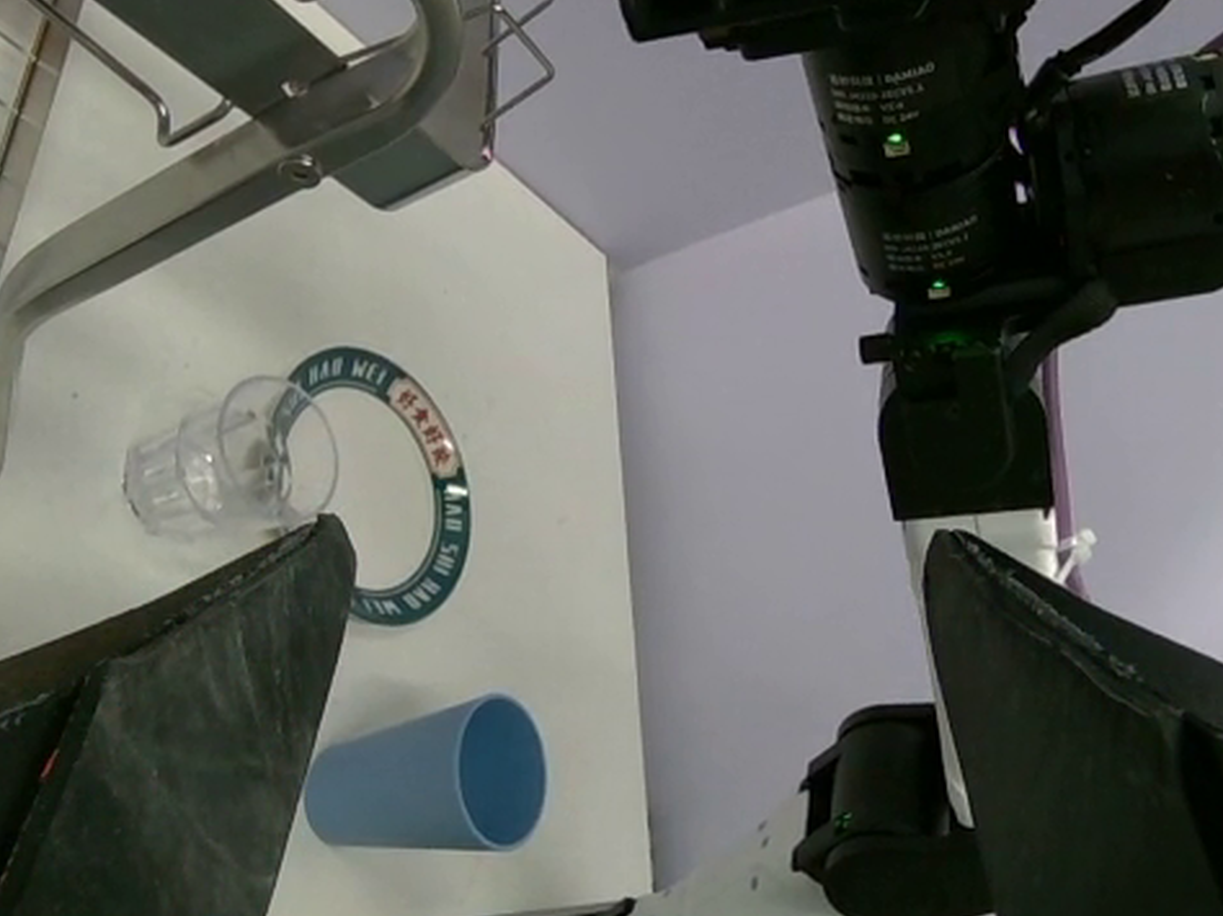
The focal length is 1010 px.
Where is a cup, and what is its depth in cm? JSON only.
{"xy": [452, 777], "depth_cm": 54.5}
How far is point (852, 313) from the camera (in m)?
1.083
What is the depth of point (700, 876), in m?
0.587
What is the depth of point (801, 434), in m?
1.064
